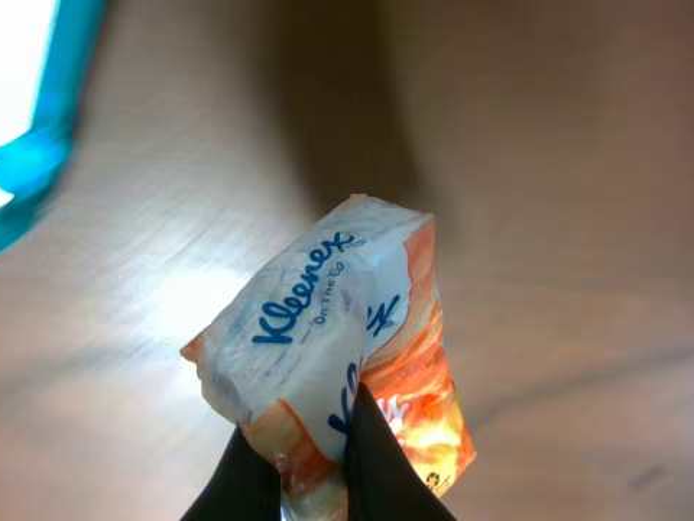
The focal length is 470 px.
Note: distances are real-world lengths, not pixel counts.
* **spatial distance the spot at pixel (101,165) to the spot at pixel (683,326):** 22.8 centimeters
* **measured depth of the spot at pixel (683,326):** 20.1 centimeters
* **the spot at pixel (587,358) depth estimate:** 20.1 centimeters
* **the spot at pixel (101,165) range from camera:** 14.5 centimeters
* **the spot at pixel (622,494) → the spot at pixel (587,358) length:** 8.6 centimeters
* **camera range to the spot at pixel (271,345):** 7.2 centimeters
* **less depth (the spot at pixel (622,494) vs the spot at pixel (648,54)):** the spot at pixel (648,54)
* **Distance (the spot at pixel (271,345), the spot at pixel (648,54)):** 15.8 centimeters
